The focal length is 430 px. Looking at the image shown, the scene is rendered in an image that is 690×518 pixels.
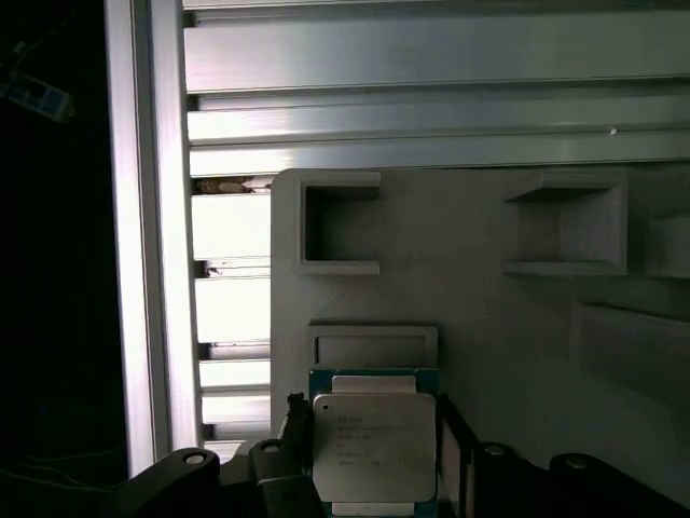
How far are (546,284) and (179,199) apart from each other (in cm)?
17.8

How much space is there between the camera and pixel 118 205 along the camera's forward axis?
204 mm

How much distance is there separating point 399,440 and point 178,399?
0.117 metres

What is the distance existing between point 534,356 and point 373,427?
0.096 meters

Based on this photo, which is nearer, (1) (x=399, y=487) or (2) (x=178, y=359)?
(1) (x=399, y=487)

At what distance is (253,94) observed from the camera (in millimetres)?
204

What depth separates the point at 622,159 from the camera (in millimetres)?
203

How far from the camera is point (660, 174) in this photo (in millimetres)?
199

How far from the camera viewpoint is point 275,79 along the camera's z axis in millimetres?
203

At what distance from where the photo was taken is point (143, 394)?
205mm

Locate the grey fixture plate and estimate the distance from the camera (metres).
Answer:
(485,313), 0.198 metres

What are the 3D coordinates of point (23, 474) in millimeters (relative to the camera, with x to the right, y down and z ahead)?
(-796, 515, 1053)

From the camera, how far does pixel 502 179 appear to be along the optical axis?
198mm

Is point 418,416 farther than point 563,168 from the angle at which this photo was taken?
No

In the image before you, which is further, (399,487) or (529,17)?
(529,17)

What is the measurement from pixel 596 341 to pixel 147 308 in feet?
0.673

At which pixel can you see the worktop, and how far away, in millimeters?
(432, 54), 202 millimeters

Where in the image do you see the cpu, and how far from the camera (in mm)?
(374,444), 146 mm

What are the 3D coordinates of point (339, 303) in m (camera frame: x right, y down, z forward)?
(-0.002, 0.017, 0.199)

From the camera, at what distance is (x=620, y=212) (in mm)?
157
